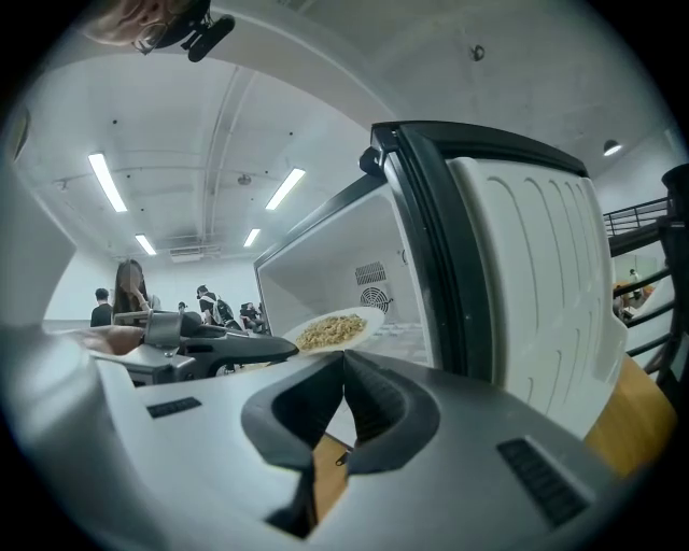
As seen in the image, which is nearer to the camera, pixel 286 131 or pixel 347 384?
pixel 347 384

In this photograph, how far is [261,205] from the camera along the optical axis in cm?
363.6

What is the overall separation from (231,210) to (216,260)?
1810 mm

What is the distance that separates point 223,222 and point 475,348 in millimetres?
5075

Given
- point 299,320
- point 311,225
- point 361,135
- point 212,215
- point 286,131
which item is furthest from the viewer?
point 212,215

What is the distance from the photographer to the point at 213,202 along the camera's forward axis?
277.6 cm

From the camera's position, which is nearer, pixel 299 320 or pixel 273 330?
pixel 273 330

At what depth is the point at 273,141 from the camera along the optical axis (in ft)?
7.011

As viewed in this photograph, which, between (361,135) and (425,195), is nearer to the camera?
(425,195)

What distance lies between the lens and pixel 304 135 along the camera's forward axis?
7.209 ft

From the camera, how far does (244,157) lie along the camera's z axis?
2.213 metres

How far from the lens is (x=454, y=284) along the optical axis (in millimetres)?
79

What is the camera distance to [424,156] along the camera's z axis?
0.263 feet

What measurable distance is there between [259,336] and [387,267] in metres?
0.292

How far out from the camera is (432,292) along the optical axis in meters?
0.087

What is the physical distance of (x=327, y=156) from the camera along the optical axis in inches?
109.56

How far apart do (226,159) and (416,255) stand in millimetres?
3436

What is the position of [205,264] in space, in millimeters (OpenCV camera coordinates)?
(-4185, -294, 3996)

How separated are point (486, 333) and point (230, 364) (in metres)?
0.189

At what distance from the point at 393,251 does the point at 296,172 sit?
245.3 cm

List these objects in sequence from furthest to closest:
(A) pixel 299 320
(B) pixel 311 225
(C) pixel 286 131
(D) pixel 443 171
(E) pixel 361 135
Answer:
(E) pixel 361 135, (C) pixel 286 131, (A) pixel 299 320, (B) pixel 311 225, (D) pixel 443 171

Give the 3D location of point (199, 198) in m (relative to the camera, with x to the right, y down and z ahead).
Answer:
(-2.930, -1.527, 2.461)

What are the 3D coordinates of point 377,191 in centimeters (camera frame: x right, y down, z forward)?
(3.1, -7.9, 14.4)
